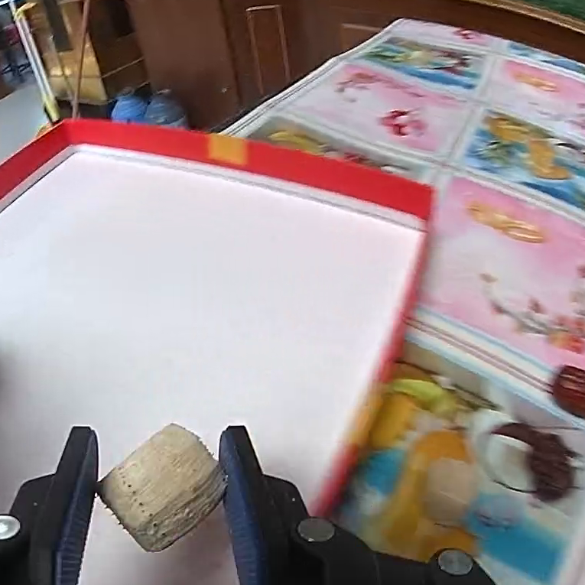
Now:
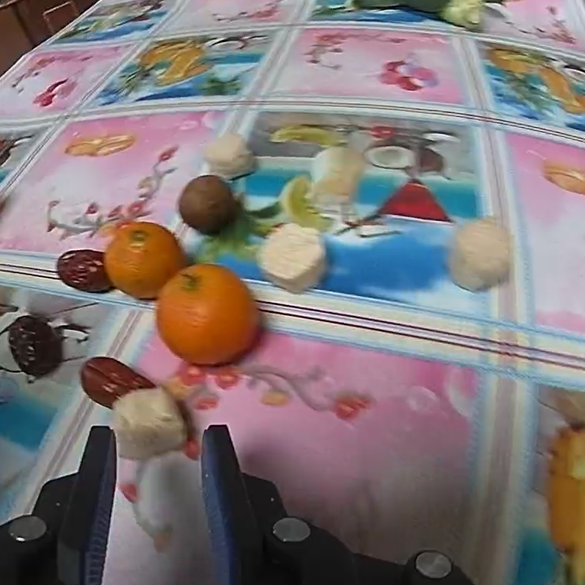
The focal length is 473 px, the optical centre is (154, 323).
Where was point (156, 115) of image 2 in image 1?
[551, 213]
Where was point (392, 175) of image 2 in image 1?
out of view
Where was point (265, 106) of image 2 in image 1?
out of view
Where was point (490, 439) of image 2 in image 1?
out of view
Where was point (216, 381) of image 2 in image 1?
out of view
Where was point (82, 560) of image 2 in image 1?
on the gripper
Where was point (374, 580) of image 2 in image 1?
on the gripper
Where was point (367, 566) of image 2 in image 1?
on the gripper
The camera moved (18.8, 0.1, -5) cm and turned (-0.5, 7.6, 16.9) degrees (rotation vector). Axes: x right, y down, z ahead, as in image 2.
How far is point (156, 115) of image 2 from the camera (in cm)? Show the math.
Same point in image 1: (551, 213)
Lens distortion: too large to triangulate
Depth by eye ≈ 29.0 cm
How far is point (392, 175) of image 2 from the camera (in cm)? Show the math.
Same point in image 1: out of view, so can't triangulate
Depth by eye ≈ 19.4 cm
